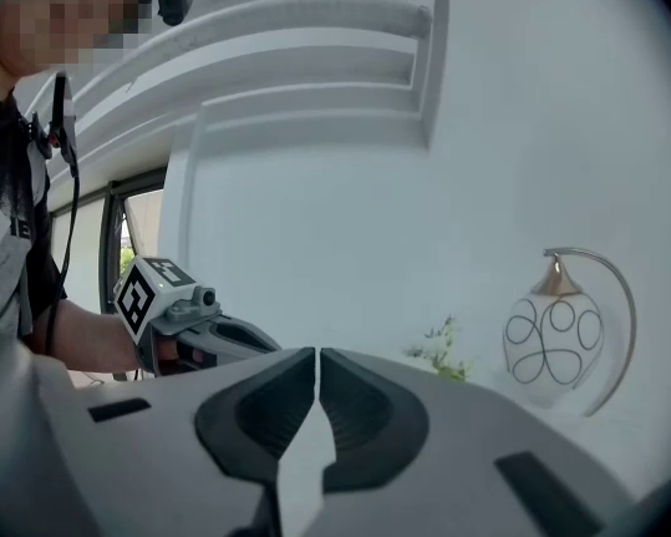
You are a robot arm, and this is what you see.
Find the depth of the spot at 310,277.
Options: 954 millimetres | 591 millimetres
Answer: 591 millimetres
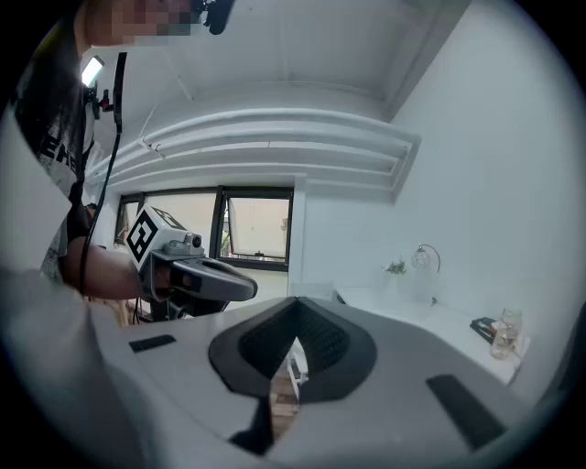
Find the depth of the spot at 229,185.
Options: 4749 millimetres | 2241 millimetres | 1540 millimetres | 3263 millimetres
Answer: 1540 millimetres
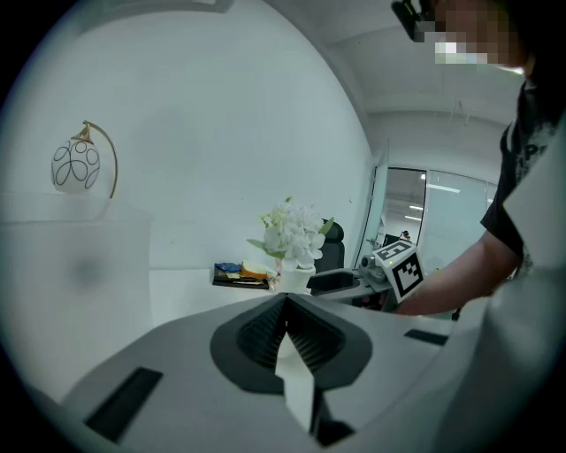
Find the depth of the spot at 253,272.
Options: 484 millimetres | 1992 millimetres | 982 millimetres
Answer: 484 millimetres
